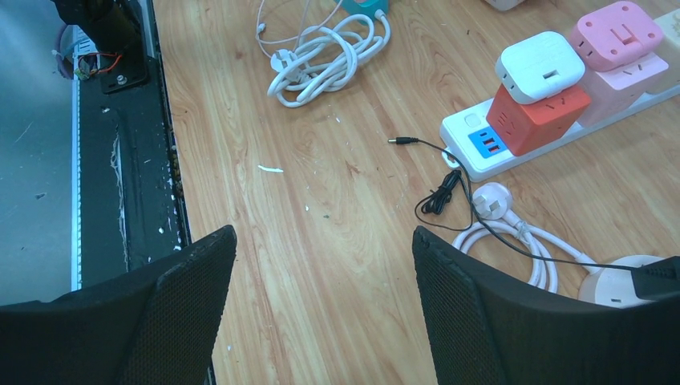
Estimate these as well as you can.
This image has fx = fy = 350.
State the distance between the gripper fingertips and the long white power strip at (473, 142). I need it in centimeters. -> 28.3 cm.
